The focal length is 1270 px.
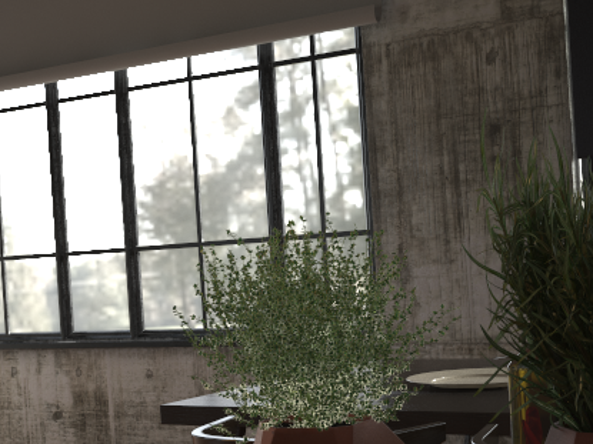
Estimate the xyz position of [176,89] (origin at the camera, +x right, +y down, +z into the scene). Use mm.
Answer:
(-759, -837, 7999)

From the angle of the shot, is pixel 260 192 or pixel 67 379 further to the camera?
pixel 67 379

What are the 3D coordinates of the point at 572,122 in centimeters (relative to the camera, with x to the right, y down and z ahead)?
(138, -50, 663)

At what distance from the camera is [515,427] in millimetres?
1180

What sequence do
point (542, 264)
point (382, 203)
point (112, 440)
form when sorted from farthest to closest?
point (112, 440) > point (382, 203) > point (542, 264)

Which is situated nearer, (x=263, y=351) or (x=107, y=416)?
(x=263, y=351)

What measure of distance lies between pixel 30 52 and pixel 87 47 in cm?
51

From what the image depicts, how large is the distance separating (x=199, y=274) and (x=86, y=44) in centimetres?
168

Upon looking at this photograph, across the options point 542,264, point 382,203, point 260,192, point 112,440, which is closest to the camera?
point 542,264

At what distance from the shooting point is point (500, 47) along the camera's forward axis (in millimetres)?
6786

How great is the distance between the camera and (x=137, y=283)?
817 centimetres

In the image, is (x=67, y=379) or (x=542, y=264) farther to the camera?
(x=67, y=379)

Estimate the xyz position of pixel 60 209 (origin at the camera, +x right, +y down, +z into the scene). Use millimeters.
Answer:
(-1598, -89, 8499)

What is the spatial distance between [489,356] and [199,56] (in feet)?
8.56

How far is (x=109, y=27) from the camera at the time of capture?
8.08 metres

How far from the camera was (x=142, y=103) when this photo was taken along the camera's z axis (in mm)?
8138

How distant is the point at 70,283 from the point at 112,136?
3.45 ft

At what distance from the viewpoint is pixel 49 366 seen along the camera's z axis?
27.8ft

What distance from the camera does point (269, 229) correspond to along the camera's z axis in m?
7.64

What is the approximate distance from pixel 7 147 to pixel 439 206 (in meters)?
3.34

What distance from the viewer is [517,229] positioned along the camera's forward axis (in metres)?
0.91

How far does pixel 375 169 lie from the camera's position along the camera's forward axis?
282 inches

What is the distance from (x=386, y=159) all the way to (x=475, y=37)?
81 cm
